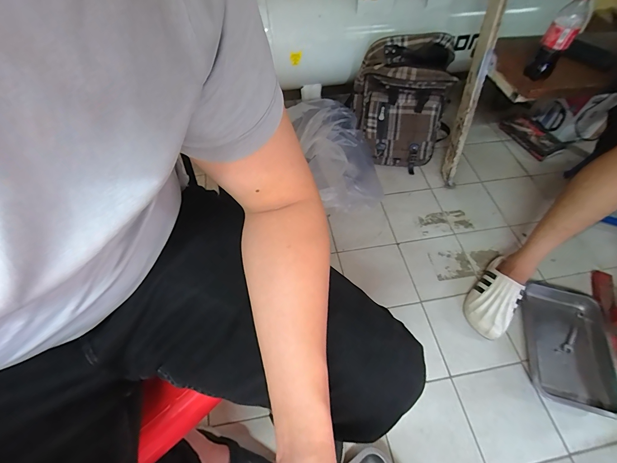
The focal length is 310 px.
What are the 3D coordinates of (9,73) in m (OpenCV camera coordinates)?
(-0.130, -0.069, 0.135)

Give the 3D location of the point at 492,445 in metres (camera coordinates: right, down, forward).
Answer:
(0.406, 0.473, 0.688)

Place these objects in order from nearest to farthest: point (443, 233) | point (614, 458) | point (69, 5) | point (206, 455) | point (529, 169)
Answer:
point (69, 5)
point (206, 455)
point (614, 458)
point (443, 233)
point (529, 169)

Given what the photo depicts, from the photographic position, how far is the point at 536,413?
2.342 ft

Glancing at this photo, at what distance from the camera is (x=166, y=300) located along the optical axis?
0.32 metres

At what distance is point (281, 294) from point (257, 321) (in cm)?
4.3

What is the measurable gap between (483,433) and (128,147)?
34.61 inches

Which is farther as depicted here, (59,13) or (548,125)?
(548,125)

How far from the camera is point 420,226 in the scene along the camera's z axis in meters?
1.02

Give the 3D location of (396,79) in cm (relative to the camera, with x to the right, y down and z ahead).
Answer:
(24.7, -42.7, 87.4)

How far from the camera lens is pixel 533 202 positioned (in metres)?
1.00

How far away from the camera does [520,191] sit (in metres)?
1.03

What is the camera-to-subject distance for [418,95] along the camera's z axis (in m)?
0.97

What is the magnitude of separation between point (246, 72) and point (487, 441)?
871 millimetres

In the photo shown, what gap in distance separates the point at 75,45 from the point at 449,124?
1234 millimetres

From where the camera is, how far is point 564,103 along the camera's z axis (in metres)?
1.04

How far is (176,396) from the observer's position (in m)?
0.40

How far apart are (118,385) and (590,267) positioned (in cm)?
119.3

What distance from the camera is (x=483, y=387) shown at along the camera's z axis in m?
0.75

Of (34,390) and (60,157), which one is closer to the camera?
(60,157)

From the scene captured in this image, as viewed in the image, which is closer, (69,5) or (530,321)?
(69,5)

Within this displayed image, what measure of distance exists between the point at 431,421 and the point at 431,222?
1.875 feet

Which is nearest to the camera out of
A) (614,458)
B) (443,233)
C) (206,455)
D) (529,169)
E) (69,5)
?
(69,5)
